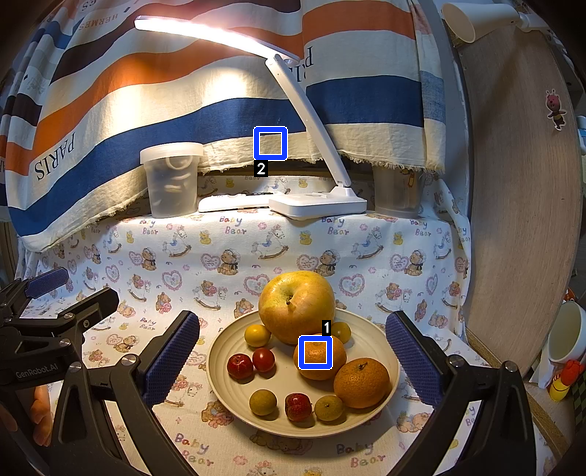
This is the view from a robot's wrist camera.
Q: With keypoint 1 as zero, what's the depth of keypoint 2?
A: 15.5 cm
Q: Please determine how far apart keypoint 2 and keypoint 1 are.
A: 31.6 cm
